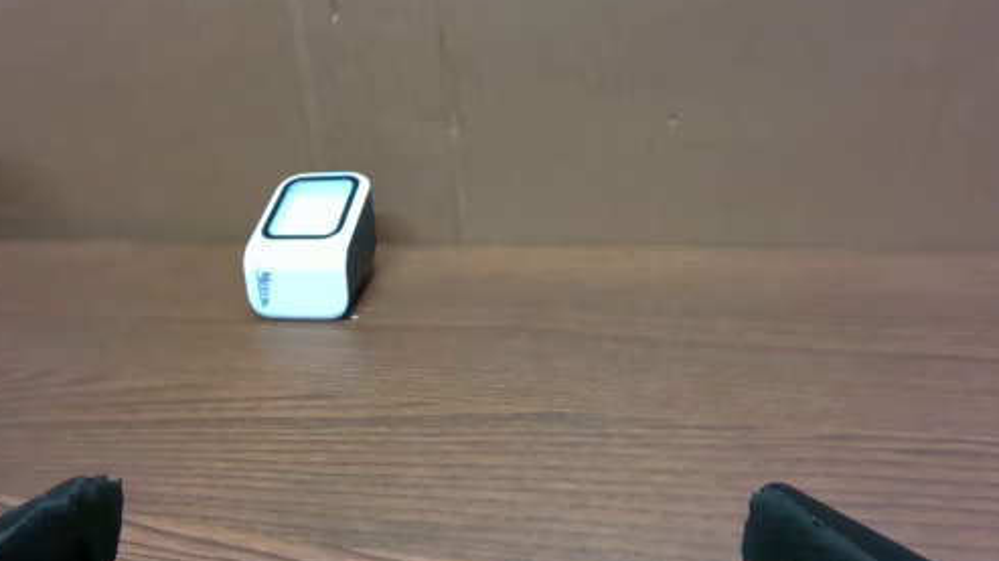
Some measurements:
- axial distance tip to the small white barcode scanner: 0.410 meters.
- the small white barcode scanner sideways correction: Left by 0.100 meters.
